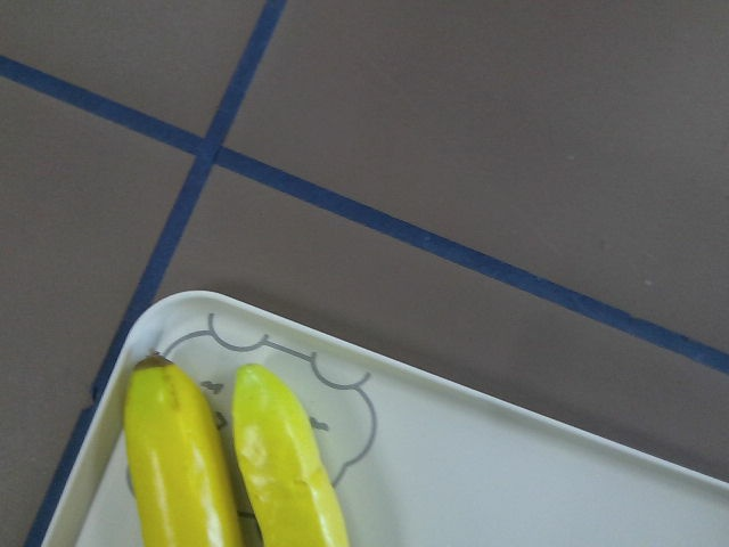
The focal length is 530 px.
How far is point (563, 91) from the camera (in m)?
0.276
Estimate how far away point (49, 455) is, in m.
0.259
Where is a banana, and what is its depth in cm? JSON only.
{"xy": [180, 478], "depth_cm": 22.6}
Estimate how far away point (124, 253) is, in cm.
26.5
